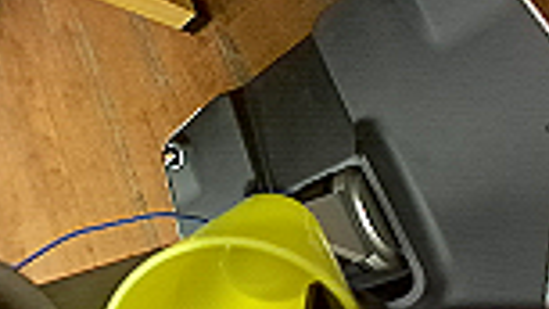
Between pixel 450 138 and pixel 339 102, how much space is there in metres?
0.168

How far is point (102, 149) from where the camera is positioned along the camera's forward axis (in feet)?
4.337

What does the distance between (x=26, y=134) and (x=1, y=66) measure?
46.7cm

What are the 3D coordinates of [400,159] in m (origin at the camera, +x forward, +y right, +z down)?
(0.403, 0.158, 0.007)

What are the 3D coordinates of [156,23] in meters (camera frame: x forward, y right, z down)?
(1.097, -0.398, -0.443)

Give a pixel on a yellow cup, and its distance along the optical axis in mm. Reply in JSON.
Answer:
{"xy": [242, 271], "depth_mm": 170}

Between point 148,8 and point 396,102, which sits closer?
point 396,102

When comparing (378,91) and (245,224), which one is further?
(378,91)

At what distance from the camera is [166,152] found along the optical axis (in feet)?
2.211

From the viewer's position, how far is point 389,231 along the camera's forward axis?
1.243ft

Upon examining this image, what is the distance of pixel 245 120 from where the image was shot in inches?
23.39

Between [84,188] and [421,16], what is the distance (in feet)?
4.803

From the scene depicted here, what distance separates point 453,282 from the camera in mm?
362

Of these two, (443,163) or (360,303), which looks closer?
(360,303)

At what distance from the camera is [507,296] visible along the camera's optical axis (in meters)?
0.337

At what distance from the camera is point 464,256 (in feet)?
1.176

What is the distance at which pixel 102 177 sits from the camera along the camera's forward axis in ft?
4.378

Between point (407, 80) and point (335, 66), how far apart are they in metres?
0.106
